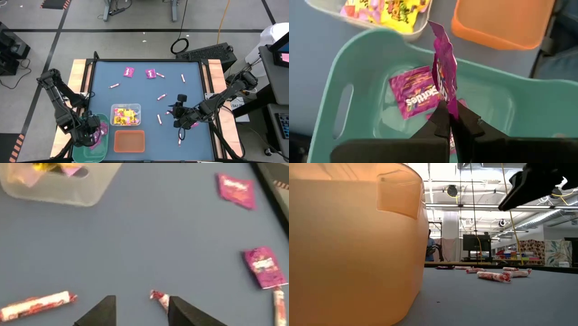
(1) how far is the hand from the pink-and-white stick at (x=161, y=300) at the finger tips
Tell me briefly.
Solution: 6.9 inches.
